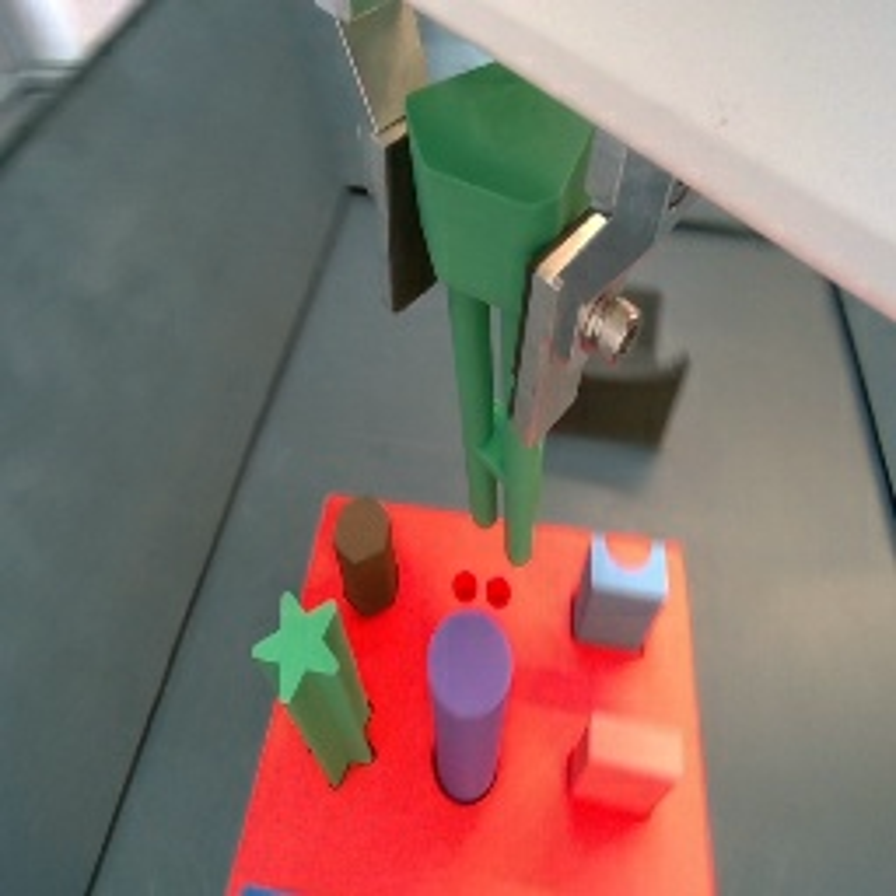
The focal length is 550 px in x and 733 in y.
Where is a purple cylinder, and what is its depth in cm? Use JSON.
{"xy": [470, 659], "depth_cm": 21.0}
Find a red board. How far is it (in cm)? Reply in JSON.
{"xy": [390, 827], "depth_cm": 27.4}
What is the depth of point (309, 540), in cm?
41.0
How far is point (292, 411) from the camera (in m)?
0.47
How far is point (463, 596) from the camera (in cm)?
34.8
